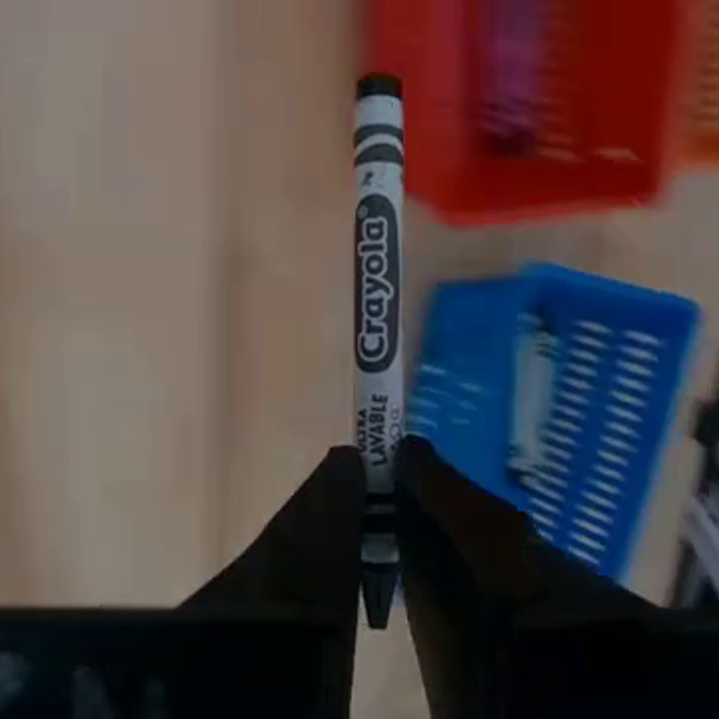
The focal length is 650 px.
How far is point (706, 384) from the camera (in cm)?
39.4
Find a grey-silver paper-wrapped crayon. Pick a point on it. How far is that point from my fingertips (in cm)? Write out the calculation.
Where the fingertips would meet: pixel (390, 478), depth ≈ 11.0 cm
Grey-silver paper-wrapped crayon: pixel (374, 318), depth ≈ 9.8 cm
Ahead = object depth - fingertip depth = 9.8 - 11.0 = -1.2 cm
Right of the fingertips ≈ -0.3 cm
Down from the fingertips ≈ -2.6 cm
Straight-line distance = √(ahead² + right² + down²) = √((-1.2)² + (-0.3)² + (-2.6)²) = 2.9 cm
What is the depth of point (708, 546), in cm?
41.9
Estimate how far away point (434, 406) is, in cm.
26.8
